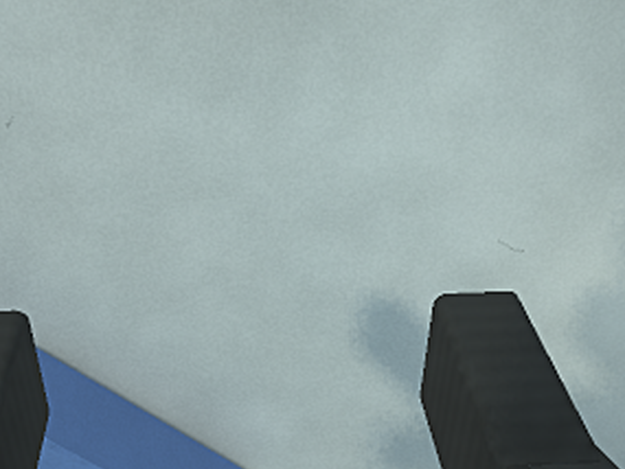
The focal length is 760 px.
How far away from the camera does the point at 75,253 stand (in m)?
0.167

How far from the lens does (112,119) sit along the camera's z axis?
149 millimetres

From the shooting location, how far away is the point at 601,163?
0.167 m

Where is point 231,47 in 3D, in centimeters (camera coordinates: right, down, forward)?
(-1.6, -3.6, 14.3)

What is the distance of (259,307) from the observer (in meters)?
0.180

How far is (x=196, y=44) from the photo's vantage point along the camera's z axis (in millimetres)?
142

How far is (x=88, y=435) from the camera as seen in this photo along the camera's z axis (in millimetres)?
175

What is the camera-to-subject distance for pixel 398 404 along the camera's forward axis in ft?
0.663

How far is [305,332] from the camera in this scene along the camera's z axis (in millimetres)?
186

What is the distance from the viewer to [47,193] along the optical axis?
0.157 meters
